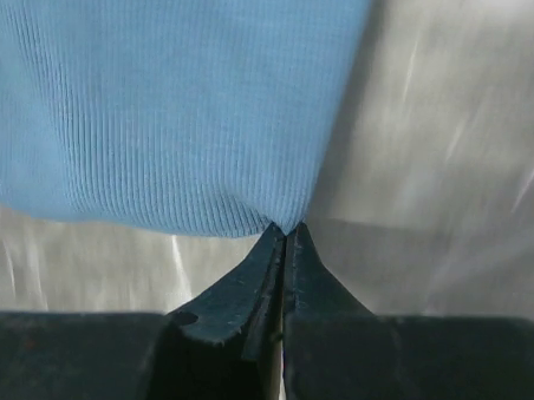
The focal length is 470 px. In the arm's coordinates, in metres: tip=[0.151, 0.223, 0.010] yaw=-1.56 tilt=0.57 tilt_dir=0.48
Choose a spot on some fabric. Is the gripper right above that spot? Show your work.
Fabric: pixel (136, 58)
Spot straight below the gripper: (291, 230)
Gap right in the image ≈ -0.042 m
Gap up in the image ≈ 0.055 m
Image right, in the arm's axes = (cos(yaw), sin(yaw)) = (cos(-1.56), sin(-1.56)) = (0.011, -1.000)
Image up, in the arm's axes = (-sin(yaw), cos(yaw)) = (1.000, 0.011)
Move = gap right × image right + gap up × image up = -0.042 × (0.011, -1.000) + 0.055 × (1.000, 0.011) = (0.055, 0.043) m
Goal = tip + move = (0.151, 0.223) + (0.055, 0.043) = (0.206, 0.266) m
Length of the move = √(0.055² + 0.043²) = 0.070 m
Lined up (within 0.02 m)? 0.070 ≥ 0.02, so no
